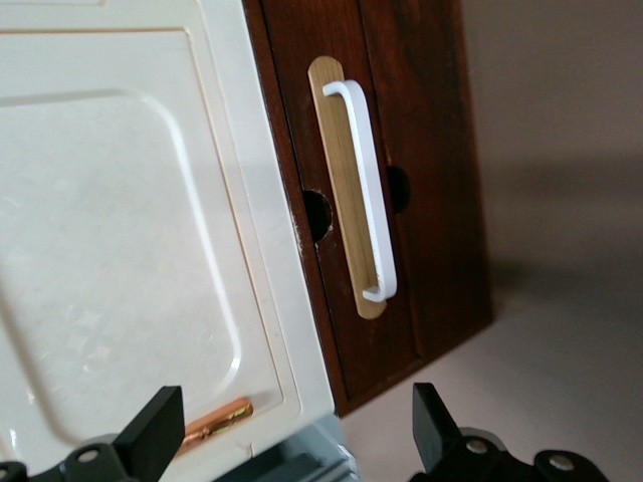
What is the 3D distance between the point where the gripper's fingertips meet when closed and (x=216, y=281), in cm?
12.2

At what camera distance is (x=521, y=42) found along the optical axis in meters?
0.31

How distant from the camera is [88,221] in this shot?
22.3cm

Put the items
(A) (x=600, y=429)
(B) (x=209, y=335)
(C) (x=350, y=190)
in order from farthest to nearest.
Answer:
(A) (x=600, y=429) > (C) (x=350, y=190) > (B) (x=209, y=335)

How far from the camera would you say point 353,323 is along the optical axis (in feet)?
1.06

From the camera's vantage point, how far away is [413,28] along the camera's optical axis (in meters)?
0.31

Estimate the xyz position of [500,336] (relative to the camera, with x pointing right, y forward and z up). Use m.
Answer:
(0.192, 0.423, -0.099)

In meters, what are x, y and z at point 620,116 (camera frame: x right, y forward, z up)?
(0.205, 0.269, 0.090)

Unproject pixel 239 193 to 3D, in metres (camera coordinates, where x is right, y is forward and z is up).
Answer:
(-0.058, 0.264, 0.036)

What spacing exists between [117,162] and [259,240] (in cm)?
10.1

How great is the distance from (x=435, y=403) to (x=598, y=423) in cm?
33.5

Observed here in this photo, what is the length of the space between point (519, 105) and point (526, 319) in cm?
20.4

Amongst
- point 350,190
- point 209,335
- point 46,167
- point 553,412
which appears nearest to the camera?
point 46,167

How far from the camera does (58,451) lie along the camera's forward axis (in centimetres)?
23.2

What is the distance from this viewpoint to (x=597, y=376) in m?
0.34

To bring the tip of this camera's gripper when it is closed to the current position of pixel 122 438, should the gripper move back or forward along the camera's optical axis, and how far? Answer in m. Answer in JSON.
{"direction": "back", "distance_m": 0.051}

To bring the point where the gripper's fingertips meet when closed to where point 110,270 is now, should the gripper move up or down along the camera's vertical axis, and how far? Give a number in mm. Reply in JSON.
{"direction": "up", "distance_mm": 38}

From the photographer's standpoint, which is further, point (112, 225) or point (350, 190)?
point (350, 190)

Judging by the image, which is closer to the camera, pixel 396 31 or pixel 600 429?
pixel 396 31

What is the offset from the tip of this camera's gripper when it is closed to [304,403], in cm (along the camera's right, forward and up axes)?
(-0.4, 14.9, -7.4)

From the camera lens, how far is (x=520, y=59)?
0.31 m

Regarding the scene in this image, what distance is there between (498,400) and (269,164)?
38.8 centimetres

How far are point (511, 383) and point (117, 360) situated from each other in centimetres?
39.4

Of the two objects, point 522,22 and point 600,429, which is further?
point 600,429

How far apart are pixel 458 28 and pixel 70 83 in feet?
1.00

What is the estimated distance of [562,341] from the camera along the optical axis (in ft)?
1.19

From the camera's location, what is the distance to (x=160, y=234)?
243 millimetres
